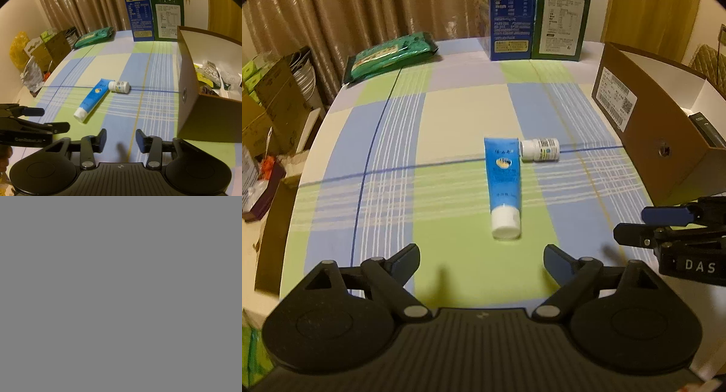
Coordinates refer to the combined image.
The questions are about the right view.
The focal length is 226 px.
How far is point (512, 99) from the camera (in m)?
0.344
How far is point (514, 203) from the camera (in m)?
0.214
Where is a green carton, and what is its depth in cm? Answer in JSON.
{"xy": [560, 30], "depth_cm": 36.8}
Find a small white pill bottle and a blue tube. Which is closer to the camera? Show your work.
Small white pill bottle: at (540, 149), depth ~ 25.9 cm
Blue tube: at (503, 181), depth ~ 22.9 cm
Depths: 22.9 < 25.9
Closer to the camera: blue tube
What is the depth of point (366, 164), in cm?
27.6
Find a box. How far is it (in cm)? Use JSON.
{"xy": [665, 150], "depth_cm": 19.7}
